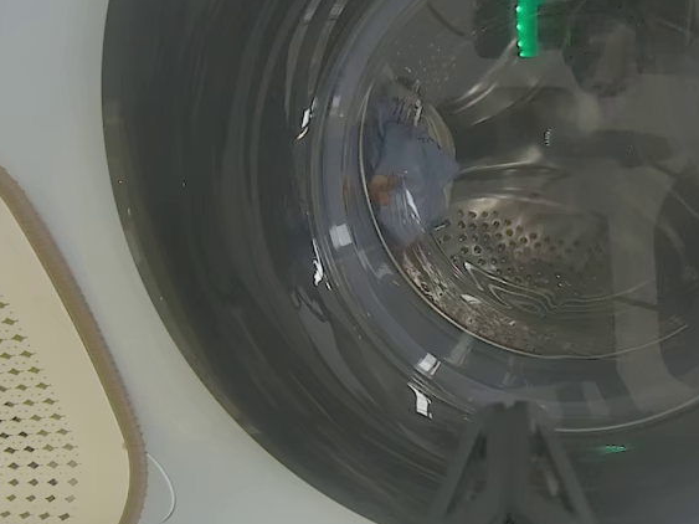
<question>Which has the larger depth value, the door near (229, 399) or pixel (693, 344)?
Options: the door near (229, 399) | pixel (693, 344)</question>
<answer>the door near (229, 399)</answer>
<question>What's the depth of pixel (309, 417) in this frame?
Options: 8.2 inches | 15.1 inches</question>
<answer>15.1 inches</answer>
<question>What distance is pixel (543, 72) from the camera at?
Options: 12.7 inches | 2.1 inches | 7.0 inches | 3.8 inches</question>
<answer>12.7 inches</answer>
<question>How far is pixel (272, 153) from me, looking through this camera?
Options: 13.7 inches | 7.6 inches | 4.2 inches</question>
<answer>13.7 inches</answer>
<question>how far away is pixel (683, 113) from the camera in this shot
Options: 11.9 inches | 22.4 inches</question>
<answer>11.9 inches</answer>
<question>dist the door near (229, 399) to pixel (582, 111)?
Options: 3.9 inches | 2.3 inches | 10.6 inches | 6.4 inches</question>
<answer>10.6 inches</answer>
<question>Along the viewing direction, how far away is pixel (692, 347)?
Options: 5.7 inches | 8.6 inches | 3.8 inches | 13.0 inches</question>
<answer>13.0 inches</answer>
